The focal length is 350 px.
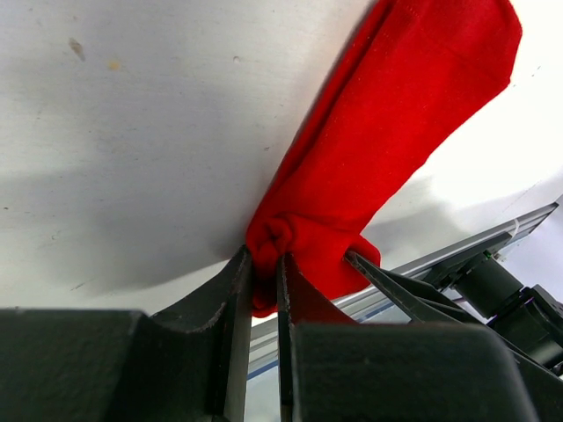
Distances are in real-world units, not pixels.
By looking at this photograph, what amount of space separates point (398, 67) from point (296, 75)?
1.57 inches

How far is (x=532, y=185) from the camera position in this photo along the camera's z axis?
38.4 centimetres

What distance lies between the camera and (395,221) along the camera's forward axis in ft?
0.753

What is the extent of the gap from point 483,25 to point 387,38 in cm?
4.2

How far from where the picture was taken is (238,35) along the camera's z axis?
3.30 inches

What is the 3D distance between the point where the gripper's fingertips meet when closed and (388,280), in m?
0.060

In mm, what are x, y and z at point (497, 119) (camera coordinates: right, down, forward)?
(129, -56, 202)

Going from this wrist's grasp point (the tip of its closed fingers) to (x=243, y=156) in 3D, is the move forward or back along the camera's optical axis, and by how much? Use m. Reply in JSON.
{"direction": "back", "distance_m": 0.036}

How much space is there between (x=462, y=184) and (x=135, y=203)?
230 millimetres

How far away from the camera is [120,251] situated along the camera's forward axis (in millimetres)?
113

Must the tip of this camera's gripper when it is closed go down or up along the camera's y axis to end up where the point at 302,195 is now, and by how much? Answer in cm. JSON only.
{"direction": "up", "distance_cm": 2.5}

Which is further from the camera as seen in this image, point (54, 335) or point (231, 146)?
point (231, 146)

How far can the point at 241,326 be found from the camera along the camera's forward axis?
0.101 metres

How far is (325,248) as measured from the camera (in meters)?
0.157

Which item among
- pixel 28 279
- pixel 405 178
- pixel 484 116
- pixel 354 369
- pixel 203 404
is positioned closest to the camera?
pixel 354 369

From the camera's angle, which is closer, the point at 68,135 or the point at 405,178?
the point at 68,135

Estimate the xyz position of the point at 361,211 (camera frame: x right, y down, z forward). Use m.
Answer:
(0.039, -0.001, 0.166)

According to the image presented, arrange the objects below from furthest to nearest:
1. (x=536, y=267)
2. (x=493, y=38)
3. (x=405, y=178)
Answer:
1. (x=536, y=267)
2. (x=405, y=178)
3. (x=493, y=38)

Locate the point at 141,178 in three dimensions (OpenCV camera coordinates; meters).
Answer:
(-0.040, -0.010, 0.098)

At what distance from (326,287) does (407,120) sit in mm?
84

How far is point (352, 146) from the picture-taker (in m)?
0.133

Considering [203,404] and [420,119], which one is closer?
[203,404]

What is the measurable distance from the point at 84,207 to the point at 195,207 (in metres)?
0.035

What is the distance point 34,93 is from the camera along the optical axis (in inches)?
2.73

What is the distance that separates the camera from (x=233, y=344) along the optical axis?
8.5 centimetres

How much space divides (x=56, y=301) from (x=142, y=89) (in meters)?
0.080

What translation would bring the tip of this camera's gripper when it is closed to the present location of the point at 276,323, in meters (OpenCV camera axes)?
(0.003, 0.058, 0.087)
